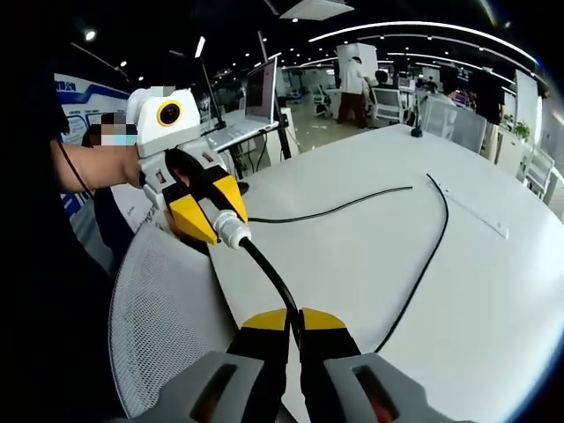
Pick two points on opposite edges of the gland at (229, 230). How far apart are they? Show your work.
Real span ≈ 2.0 cm
Opposite edges: (221, 239), (241, 220)
Span in the image = √((241 - 221)² + (239 - 220)²) = 28 px
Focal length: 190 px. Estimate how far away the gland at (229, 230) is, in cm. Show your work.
Distance = focal length · real span / span in the image = 190 · 2.0 / 28 = 13.6 cm
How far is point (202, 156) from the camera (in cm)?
17.5
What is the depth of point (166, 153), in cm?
16.8
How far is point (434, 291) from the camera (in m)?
0.23
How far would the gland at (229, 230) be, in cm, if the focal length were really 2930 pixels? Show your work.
Distance = focal length · real span / span in the image = 2930 · 2.0 / 28 = 209.3 cm
